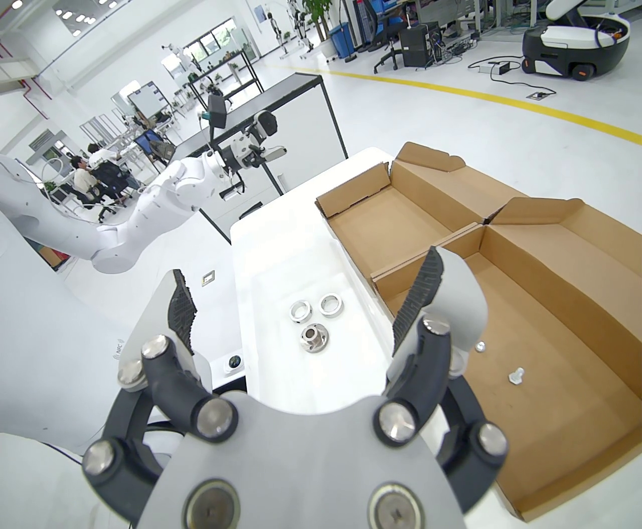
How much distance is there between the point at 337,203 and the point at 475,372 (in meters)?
0.477

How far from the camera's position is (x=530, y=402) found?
278 mm

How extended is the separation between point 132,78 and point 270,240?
637.2 cm

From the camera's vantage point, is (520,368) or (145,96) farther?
(145,96)

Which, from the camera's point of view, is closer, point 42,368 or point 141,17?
point 42,368

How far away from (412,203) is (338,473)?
61.3cm

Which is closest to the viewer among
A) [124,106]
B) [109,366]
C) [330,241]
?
[109,366]

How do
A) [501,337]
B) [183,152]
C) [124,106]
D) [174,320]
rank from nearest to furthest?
[174,320] < [501,337] < [183,152] < [124,106]

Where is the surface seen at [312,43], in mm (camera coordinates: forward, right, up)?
(4923, 70, 4475)

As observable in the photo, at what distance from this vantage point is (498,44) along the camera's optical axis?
8.112ft

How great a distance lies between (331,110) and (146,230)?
84.6cm

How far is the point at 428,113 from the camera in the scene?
7.031 ft

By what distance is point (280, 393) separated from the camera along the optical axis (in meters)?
0.419

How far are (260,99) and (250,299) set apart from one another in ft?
3.121

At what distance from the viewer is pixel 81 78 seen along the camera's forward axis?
444.7cm

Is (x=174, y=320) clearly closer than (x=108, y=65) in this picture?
Yes

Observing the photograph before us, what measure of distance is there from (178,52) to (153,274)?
4.783 m

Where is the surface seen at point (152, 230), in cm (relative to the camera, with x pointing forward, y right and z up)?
(58.2, -37.9, 6.1)

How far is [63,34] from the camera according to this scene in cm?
409.2

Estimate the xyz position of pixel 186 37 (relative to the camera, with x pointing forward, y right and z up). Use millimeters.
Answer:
(4589, -2434, 4364)

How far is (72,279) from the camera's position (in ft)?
9.568

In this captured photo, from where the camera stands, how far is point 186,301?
106 mm

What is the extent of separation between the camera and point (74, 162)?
4.032 metres
